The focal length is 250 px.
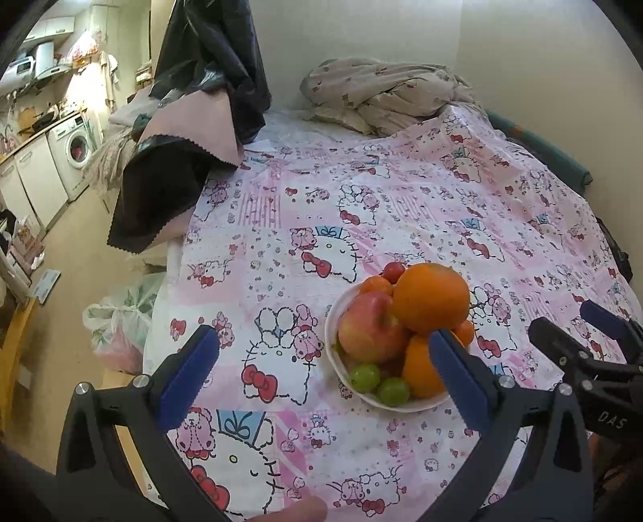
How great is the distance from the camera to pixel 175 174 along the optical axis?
1.192ft

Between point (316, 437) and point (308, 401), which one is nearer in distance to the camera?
point (316, 437)

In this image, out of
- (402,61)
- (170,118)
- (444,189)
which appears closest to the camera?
(170,118)

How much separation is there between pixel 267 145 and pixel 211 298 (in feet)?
2.036

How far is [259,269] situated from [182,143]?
25.0 cm

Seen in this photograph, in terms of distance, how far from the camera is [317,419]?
22.1 cm

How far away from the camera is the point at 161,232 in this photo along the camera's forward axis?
15.06 inches

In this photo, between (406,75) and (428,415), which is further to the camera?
(406,75)

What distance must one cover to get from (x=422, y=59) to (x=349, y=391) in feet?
6.236

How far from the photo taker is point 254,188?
510 millimetres

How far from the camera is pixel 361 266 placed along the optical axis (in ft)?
1.312

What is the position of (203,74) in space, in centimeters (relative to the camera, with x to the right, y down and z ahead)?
(-41.6, -63.5, 61.0)

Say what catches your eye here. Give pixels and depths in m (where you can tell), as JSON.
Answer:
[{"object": "washing machine", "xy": [76, 149]}, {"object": "red cherry tomato", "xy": [393, 271], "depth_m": 0.335}, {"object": "red apple", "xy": [370, 327], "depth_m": 0.244}, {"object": "white bowl", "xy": [334, 321]}, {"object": "big orange", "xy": [431, 299], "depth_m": 0.206}, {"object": "pink Hello Kitty cloth", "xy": [362, 201], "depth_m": 0.538}]

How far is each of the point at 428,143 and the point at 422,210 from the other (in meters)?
0.383

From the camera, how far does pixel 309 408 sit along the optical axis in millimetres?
227

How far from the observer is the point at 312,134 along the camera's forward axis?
915 mm

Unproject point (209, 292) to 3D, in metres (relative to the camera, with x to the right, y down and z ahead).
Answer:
(-0.165, 0.052, 0.328)

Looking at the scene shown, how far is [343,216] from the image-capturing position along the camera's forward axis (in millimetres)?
499
